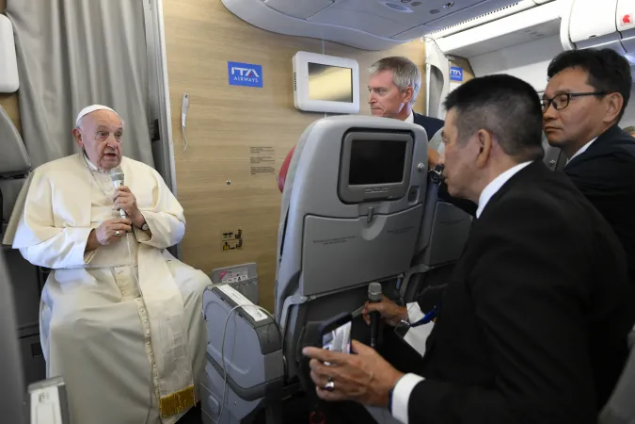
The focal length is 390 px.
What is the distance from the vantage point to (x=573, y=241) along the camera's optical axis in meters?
0.79

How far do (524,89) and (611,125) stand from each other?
36.1 inches

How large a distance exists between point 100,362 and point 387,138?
1.84 metres

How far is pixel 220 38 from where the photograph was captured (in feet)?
10.0

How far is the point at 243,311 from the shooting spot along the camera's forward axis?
1.58m

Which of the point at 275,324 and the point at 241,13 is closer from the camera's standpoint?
the point at 275,324

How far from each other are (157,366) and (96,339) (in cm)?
37

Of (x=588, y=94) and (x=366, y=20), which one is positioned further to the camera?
(x=366, y=20)

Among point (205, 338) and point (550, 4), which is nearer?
point (205, 338)

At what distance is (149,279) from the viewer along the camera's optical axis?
2389 mm

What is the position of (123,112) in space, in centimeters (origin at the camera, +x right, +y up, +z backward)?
(-140, 72, -281)

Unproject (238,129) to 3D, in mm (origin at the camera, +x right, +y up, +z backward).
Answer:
(-650, 677, -3191)

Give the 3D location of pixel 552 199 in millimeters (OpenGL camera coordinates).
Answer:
(513, 28, -847)

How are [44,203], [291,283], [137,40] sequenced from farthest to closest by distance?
[137,40]
[44,203]
[291,283]

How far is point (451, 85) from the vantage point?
4.59 metres

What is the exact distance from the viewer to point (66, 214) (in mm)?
2316

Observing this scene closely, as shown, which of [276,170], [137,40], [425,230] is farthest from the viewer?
[276,170]

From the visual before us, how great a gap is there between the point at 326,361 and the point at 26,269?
240 cm

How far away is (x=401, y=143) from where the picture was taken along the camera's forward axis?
1.58 metres

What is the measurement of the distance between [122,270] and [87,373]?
61 cm

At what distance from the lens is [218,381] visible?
1826mm

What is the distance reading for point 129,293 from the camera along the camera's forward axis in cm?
236

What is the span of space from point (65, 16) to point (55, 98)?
54 centimetres
